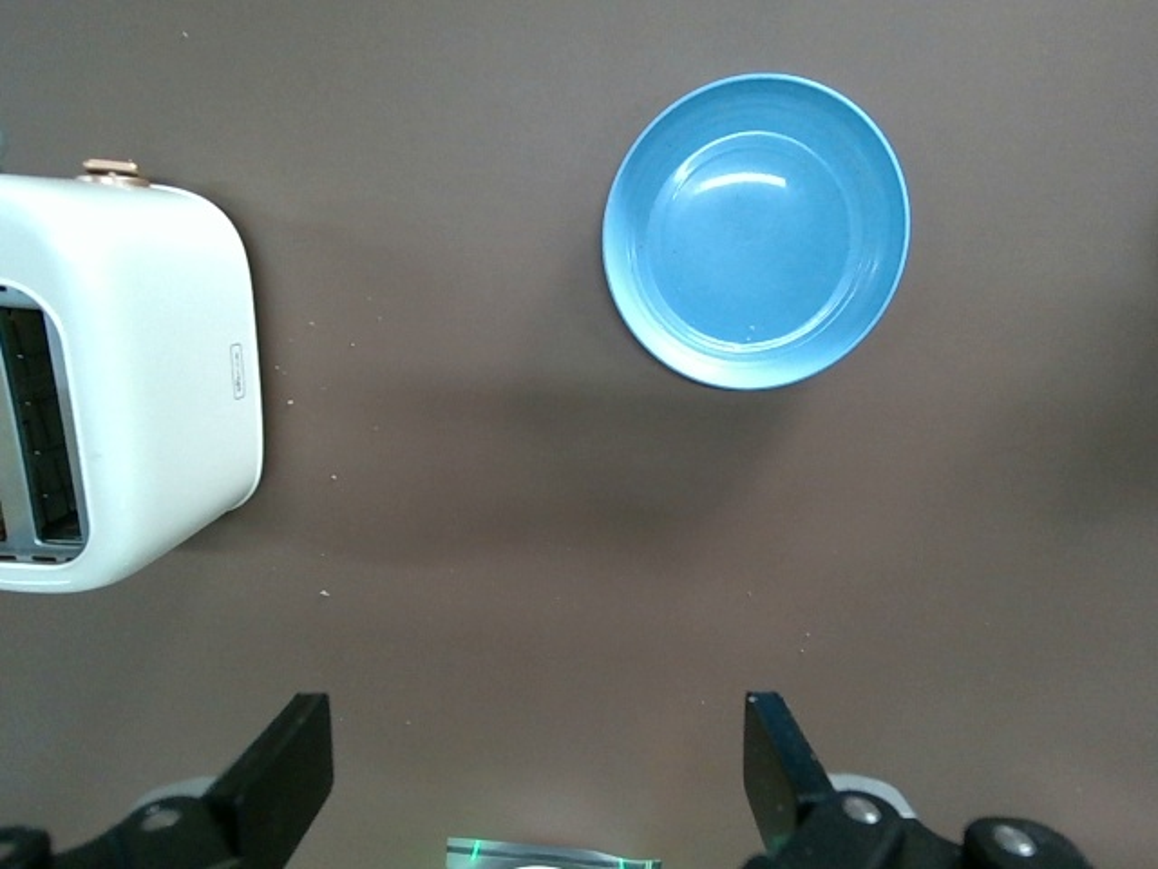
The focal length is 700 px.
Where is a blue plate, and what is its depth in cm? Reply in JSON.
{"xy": [757, 216], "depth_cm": 47.0}
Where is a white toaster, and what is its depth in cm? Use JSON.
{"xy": [131, 390], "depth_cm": 36.9}
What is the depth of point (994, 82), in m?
0.45
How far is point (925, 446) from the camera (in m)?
0.52
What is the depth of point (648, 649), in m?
0.57
